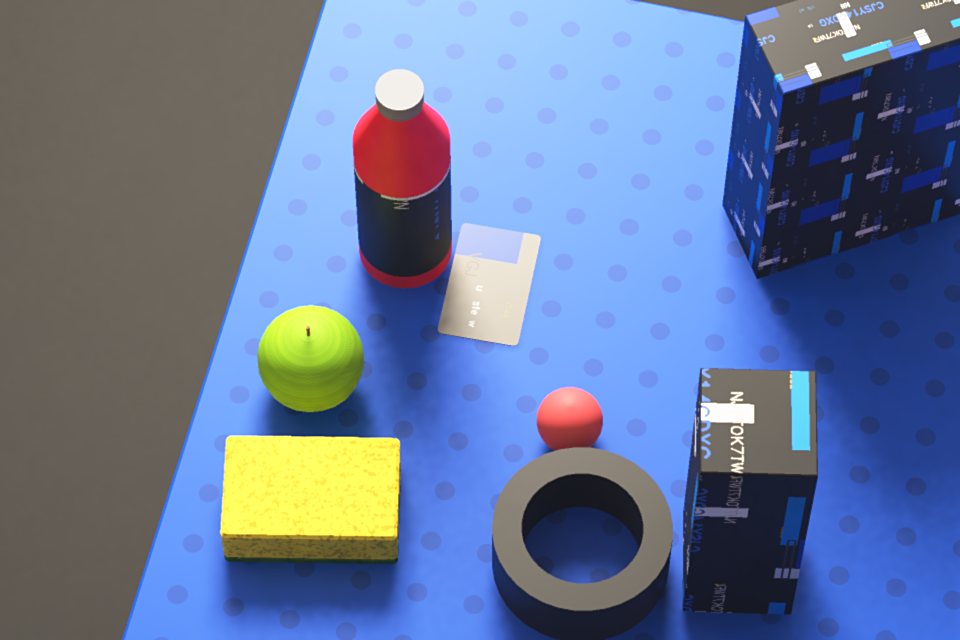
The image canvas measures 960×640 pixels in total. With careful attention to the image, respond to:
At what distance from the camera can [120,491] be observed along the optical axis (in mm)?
2847

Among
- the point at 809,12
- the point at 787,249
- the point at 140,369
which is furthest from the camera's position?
the point at 140,369

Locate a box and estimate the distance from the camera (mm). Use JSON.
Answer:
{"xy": [749, 489], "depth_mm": 1964}

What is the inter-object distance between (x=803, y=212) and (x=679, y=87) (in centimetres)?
17.5

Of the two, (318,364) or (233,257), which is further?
(233,257)

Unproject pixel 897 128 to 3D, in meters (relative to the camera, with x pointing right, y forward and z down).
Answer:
(0.264, 2.126, -0.121)

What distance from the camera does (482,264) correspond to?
88.19 inches

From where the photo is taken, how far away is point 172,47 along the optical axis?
120.75 inches

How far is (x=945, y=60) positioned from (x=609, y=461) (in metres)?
0.33

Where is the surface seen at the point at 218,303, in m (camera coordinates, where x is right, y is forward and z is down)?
(-0.228, 2.936, -0.014)

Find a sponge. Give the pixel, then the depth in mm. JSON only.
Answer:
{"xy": [311, 500], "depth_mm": 2113}

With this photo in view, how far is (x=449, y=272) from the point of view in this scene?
2.24 meters

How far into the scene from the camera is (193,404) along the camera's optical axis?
9.473 ft

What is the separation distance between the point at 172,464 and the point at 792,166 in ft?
2.94

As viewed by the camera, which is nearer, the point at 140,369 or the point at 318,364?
the point at 318,364

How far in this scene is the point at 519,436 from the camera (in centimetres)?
217.8

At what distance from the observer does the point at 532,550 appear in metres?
2.14

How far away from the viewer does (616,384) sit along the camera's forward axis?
2.20m

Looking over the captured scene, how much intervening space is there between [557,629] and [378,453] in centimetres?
16.0
